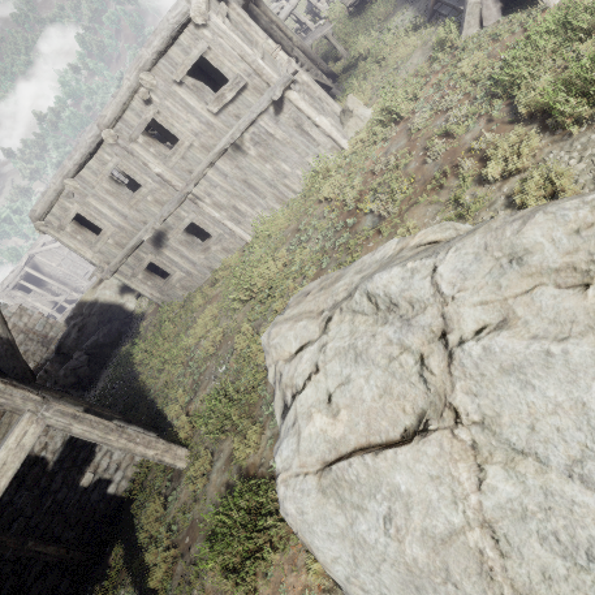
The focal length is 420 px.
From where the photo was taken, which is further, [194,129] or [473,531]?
[194,129]

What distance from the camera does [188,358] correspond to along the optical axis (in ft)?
42.0

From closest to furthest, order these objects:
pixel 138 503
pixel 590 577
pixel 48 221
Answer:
pixel 590 577 → pixel 138 503 → pixel 48 221

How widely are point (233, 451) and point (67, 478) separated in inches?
182

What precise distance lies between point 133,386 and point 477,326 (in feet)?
45.4

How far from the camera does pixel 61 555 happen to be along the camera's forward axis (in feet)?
33.2

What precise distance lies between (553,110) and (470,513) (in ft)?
20.0

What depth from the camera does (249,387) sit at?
9266mm

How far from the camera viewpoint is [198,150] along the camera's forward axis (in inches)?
485

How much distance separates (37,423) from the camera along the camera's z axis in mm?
8172

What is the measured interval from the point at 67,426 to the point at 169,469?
260 centimetres

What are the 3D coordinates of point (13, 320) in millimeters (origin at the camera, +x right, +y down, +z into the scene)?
(-15829, 1121, 25172)

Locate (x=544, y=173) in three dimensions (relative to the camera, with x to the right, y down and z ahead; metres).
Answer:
(3.59, -1.80, 5.61)

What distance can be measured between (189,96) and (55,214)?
20.8 feet

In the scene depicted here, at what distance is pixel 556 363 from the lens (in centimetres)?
260

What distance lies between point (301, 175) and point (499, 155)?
22.4 feet

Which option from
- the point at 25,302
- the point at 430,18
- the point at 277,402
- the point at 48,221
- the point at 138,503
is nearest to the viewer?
the point at 277,402

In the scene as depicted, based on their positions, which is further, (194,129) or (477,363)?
(194,129)

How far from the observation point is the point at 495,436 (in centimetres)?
300

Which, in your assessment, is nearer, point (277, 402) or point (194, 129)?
point (277, 402)

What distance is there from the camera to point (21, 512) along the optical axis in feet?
32.3

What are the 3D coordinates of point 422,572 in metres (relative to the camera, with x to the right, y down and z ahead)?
(0.98, 2.09, 3.38)

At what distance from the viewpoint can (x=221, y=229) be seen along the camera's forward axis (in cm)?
1419
